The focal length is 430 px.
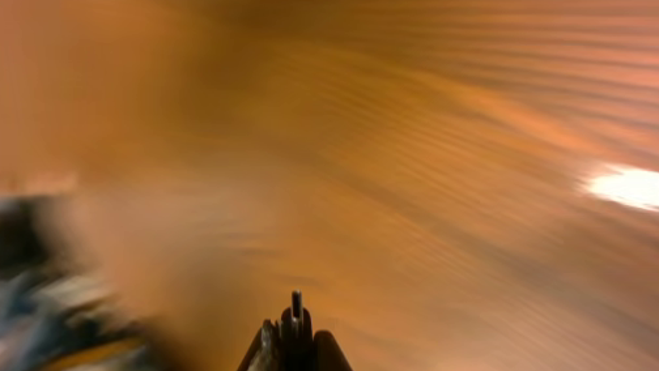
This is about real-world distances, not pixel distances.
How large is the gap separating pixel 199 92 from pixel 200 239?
0.493ft

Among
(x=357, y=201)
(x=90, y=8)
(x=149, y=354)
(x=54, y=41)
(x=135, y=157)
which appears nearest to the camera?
(x=357, y=201)

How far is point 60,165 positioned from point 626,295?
0.848m

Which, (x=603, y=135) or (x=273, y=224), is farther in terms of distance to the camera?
(x=273, y=224)

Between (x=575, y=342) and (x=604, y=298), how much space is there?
26 mm

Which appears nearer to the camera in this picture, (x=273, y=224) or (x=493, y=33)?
(x=493, y=33)

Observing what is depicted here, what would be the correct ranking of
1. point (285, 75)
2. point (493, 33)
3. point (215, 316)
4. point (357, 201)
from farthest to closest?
point (215, 316) → point (285, 75) → point (357, 201) → point (493, 33)

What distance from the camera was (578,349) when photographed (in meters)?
0.201

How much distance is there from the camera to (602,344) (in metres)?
0.195

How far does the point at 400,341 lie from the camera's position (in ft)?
0.883

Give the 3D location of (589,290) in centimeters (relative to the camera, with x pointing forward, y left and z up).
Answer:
(19.8, -11.8, -4.8)

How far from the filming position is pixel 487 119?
0.227m

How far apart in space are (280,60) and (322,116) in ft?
0.215

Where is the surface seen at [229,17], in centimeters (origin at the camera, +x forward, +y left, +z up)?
(38.1, 9.0, 15.1)

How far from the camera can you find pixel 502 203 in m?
0.223

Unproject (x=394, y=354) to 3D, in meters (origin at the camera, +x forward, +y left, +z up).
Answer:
(0.273, -0.041, -0.109)

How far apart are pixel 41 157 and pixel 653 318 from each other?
0.856m

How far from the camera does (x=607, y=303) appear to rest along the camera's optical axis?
0.633 ft

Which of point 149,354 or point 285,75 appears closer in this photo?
point 285,75

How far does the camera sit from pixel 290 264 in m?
0.337

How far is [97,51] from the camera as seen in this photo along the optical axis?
61.2 centimetres

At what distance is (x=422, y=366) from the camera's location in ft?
0.848

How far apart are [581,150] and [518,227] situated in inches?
1.82
